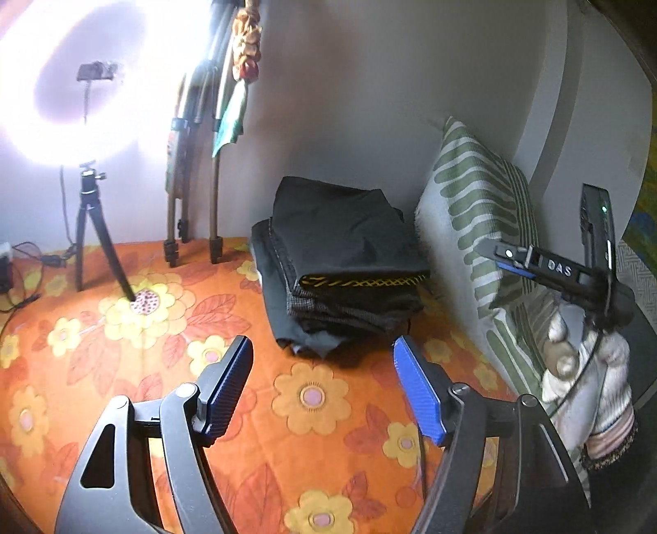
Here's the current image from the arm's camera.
Is pixel (345, 469) or is pixel (327, 408) the farther one from the camera? Tell me briefly.
Answer: Probably pixel (327, 408).
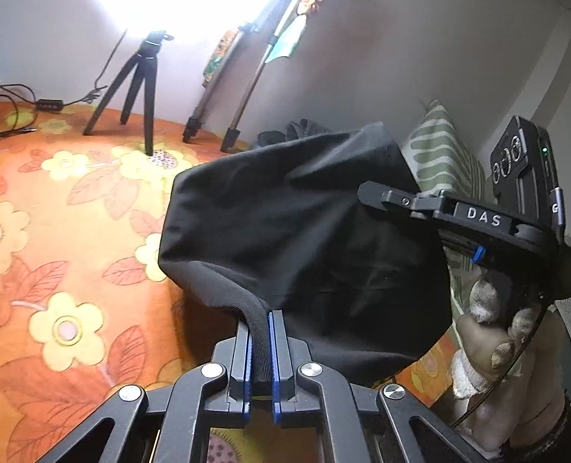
Is pixel (185, 298) or is pixel (67, 386) the farther one from the camera? Tell me briefly.
Answer: Probably pixel (185, 298).
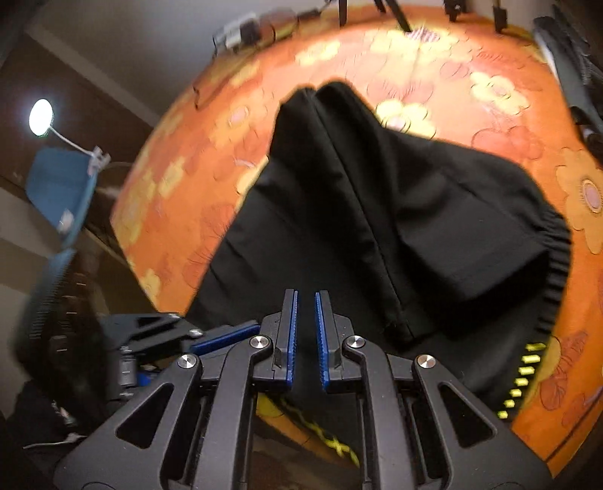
Is pixel (231, 164) or is pixel (272, 415) the farther one from the camera? Tell me briefly.
Answer: Probably pixel (231, 164).
